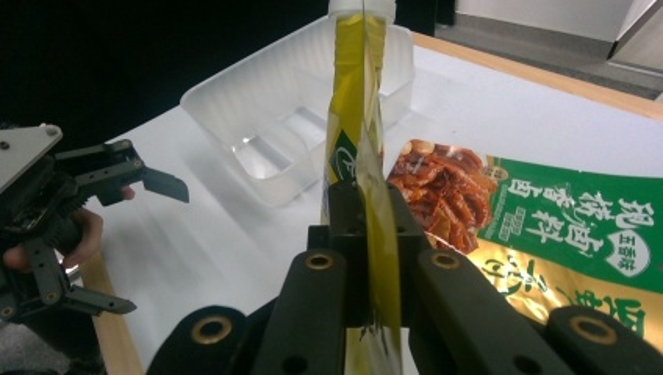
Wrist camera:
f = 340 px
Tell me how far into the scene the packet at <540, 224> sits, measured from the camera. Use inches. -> 10.7 in.
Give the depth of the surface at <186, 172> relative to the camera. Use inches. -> 16.5 in.
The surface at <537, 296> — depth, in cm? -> 24.0 cm.
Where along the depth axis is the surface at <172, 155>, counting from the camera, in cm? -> 44.7 cm.
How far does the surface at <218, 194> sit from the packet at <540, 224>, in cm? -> 31.6 cm.
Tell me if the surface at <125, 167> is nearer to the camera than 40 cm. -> Yes.
